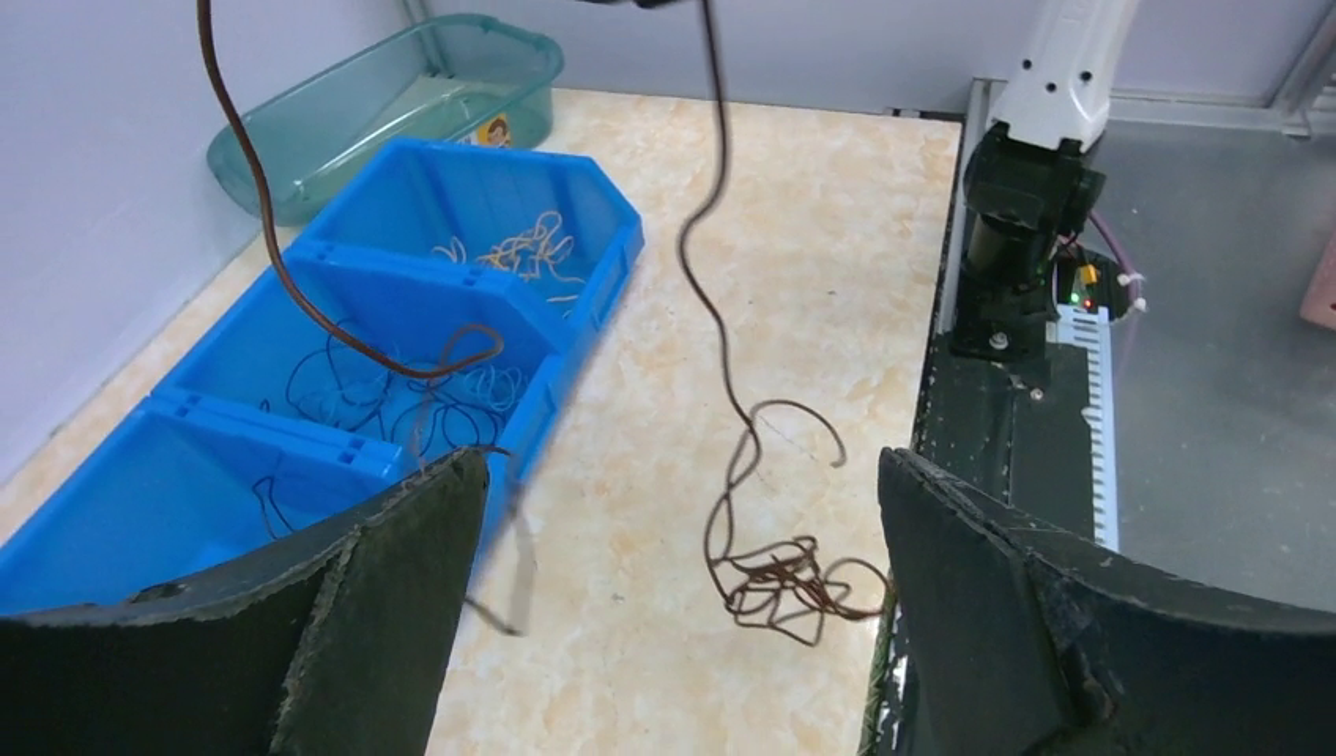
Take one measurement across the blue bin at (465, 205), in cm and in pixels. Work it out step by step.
Actual size ≈ 25.1 cm
Opposite edges: (364, 170), (627, 279)
Size in pixels = √((627 - 364)² + (279 - 170)²) = 285 px
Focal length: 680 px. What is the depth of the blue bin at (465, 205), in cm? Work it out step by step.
Depth = focal length × actual size / size in pixels = 680 × 25.1 / 285 = 59.9 cm
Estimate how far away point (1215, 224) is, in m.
0.595
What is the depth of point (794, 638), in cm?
42.5
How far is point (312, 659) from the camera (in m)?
0.080
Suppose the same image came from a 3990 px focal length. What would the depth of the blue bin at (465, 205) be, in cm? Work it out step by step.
Depth = focal length × actual size / size in pixels = 3990 × 25.1 / 285 = 351.4 cm
